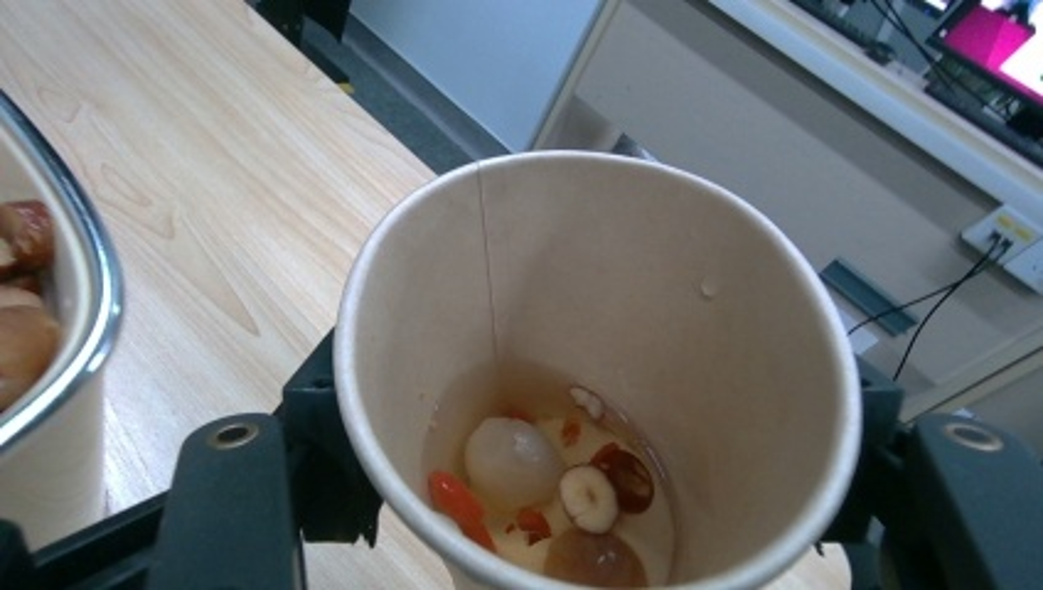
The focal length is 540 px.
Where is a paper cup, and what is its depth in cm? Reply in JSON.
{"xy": [598, 369], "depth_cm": 13.0}
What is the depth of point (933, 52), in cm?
125.0
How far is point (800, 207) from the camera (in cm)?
121.8
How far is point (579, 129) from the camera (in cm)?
165.0
